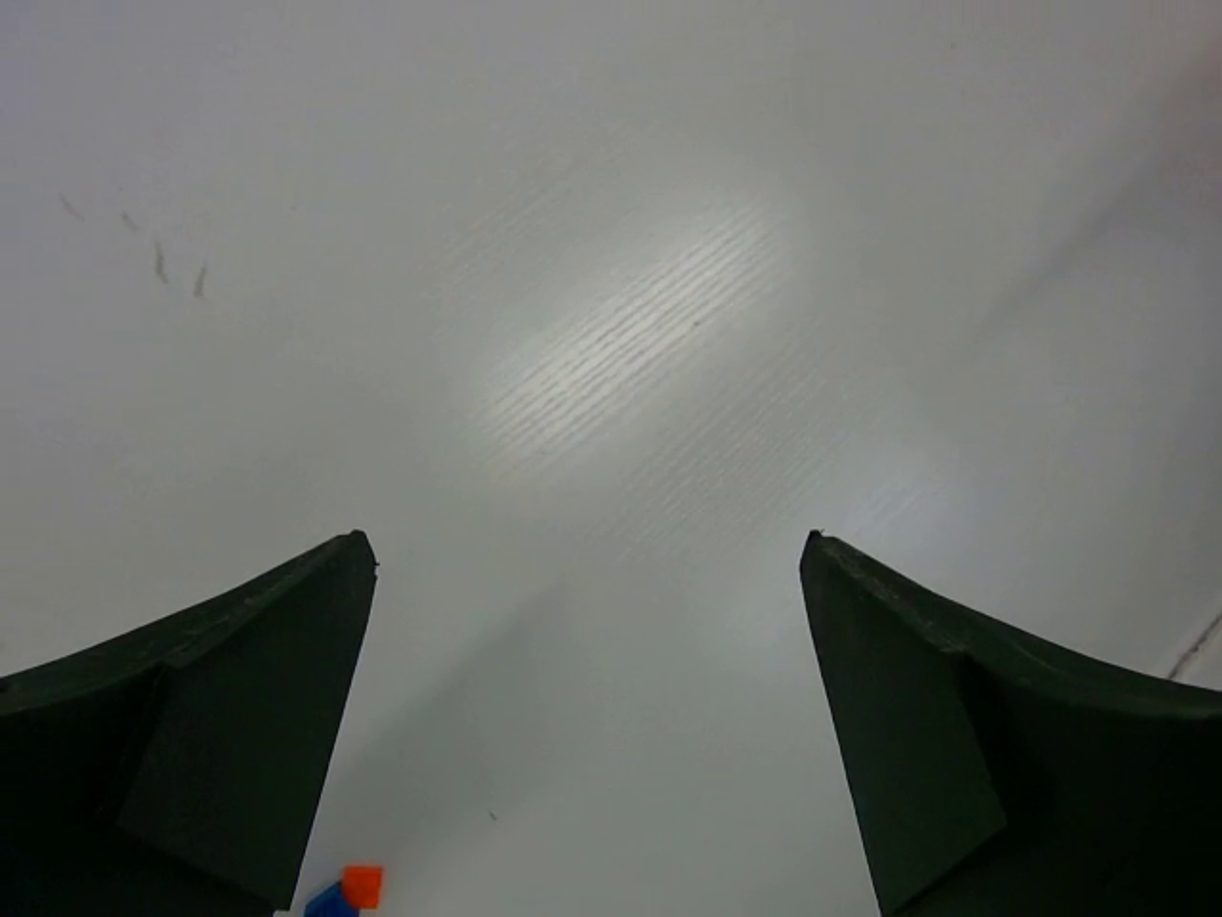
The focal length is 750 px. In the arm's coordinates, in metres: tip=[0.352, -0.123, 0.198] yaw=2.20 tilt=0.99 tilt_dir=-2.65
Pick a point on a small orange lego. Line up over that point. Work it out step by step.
Small orange lego: at (363, 879)
Going straight down, the gripper lands at: (519, 545)
Offset right in the picture ≈ -0.065 m
Offset up in the picture ≈ -0.138 m
Picture right, in the arm's axes = (cos(yaw), sin(yaw)) = (cos(2.20), sin(2.20)) = (-0.589, 0.808)
Picture up, in the arm's axes = (-sin(yaw), cos(yaw)) = (-0.808, -0.589)
Move = offset right × picture right + offset up × picture up = -0.065 × (-0.589, 0.808) + (-0.138) × (-0.808, -0.589) = (0.150, 0.029) m
New position = tip + move = (0.352, -0.123) + (0.150, 0.029) = (0.502, -0.094) m
Distance to move = √(0.150² + 0.029²) = 0.153 m
Lined up before the move (within 0.02 m)? 0.153 ≥ 0.02, so no
